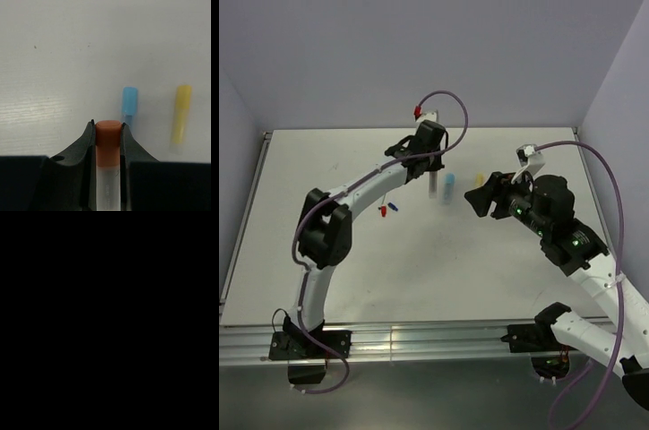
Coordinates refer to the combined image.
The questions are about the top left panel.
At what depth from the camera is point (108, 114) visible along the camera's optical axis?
0.28 m

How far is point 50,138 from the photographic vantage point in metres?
0.27

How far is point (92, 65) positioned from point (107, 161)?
0.17 meters

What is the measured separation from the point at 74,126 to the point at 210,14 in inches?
12.46

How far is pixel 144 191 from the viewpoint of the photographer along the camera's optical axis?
3.2 centimetres

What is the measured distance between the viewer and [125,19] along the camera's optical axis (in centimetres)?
28.5

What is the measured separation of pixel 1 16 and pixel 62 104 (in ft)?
0.51

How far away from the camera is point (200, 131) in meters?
0.30

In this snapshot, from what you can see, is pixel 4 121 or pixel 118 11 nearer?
pixel 4 121

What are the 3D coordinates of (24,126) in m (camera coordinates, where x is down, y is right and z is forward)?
(0.032, -0.120, 0.264)

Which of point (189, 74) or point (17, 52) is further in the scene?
point (189, 74)

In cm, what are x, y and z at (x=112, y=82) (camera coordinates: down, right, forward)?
(-3.7, 1.1, 28.0)

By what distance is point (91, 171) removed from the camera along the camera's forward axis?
3.18 inches

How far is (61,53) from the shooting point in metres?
0.27

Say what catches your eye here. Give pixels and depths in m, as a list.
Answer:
- table [44,57]: 0.270 m
- orange-capped pen [108,151]: 0.144 m

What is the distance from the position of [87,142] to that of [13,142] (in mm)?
208

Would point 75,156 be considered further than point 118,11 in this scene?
No

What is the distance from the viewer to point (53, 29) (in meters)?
0.27
